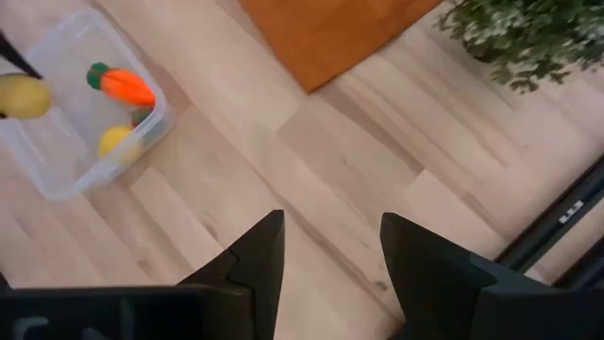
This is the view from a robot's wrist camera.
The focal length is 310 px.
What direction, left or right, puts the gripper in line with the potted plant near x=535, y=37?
Right, as far as I can tell.

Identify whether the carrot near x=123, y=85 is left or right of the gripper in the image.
Left, as far as I can tell.

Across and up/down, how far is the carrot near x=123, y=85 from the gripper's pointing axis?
To line the gripper up with the carrot near x=123, y=85 in its own frame, it should move 221 millimetres left and 25 millimetres up.

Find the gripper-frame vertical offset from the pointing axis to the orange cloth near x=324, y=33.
Move 83 millimetres up.

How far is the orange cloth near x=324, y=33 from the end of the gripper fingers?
That's about 321 millimetres.

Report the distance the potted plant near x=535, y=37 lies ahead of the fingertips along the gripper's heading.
Close to 141 millimetres.

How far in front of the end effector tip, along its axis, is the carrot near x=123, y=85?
Estimated 279 millimetres.

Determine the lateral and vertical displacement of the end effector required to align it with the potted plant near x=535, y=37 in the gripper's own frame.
The gripper should go 157 millimetres right and 70 millimetres up.

